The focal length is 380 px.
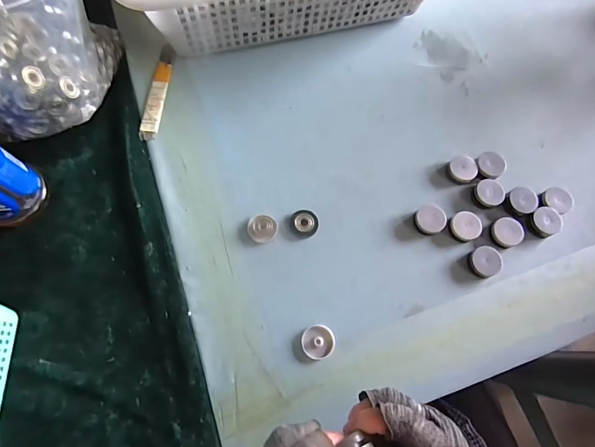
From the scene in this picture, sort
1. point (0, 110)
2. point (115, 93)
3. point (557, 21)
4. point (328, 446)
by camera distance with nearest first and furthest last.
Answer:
point (328, 446), point (0, 110), point (115, 93), point (557, 21)

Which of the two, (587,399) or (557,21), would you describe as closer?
(557,21)

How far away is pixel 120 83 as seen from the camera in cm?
48.5

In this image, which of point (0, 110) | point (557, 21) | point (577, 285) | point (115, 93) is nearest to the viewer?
point (0, 110)

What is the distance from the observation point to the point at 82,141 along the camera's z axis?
45.7 centimetres

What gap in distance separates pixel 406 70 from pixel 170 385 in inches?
18.83

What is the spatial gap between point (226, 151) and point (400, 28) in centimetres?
31.2

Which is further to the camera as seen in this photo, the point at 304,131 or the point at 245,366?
the point at 304,131

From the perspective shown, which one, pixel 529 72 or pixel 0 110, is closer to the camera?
pixel 0 110

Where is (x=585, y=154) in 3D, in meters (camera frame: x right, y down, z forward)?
(0.367, -0.087, 0.473)

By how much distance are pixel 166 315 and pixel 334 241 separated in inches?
7.61

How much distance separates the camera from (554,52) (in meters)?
0.532

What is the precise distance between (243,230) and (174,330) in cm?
12.7

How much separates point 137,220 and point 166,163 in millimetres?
79

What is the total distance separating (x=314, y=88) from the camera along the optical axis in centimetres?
49.1

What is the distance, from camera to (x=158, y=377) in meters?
0.373

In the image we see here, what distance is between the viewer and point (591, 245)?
0.437 meters

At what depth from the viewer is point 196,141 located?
1.523 feet

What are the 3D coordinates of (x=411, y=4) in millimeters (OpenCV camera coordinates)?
(154, -294, 503)

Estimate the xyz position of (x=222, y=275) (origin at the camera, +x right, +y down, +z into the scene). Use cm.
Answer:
(-8.1, 5.6, 40.9)

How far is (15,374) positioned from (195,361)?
174mm

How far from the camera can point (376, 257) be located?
1.355 ft

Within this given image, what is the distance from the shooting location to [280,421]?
365 mm
